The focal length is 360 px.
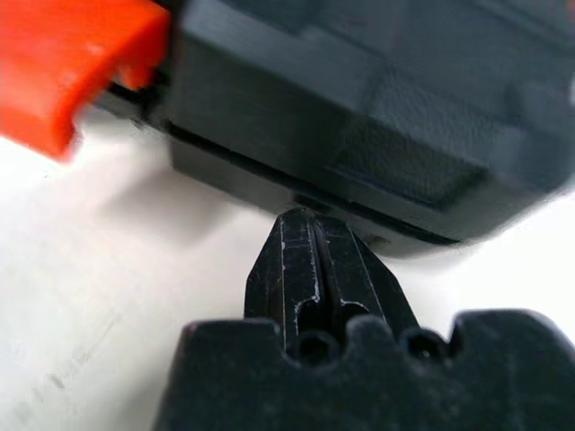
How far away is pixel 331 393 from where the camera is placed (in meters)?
0.05

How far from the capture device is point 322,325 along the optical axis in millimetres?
64

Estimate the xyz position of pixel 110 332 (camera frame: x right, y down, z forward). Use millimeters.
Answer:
(-50, 35, 102)

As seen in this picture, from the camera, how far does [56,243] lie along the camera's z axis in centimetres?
10.8

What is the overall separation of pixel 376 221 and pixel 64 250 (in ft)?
0.31

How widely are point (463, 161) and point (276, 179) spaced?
0.05 metres

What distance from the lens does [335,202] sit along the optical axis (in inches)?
3.86

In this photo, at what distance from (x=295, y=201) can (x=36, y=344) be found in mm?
82

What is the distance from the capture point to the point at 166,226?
0.384 ft

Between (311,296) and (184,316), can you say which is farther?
(184,316)

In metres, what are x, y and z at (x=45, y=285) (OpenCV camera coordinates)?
(-0.070, 0.021, 0.103)

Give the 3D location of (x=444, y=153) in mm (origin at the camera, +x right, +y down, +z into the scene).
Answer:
(31, -11, 68)

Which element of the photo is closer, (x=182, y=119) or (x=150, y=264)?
(x=182, y=119)

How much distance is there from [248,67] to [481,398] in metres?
0.06

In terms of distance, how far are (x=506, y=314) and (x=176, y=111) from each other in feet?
0.26

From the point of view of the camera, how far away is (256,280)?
7.1cm

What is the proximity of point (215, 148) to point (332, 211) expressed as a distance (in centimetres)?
3.7

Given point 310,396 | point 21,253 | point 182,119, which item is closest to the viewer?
point 310,396

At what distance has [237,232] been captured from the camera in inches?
4.76

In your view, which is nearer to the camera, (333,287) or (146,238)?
(333,287)

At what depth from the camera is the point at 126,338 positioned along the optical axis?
10.3 centimetres

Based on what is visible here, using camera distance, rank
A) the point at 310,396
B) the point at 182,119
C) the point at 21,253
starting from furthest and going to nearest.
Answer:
the point at 21,253, the point at 182,119, the point at 310,396

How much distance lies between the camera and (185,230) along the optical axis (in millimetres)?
118
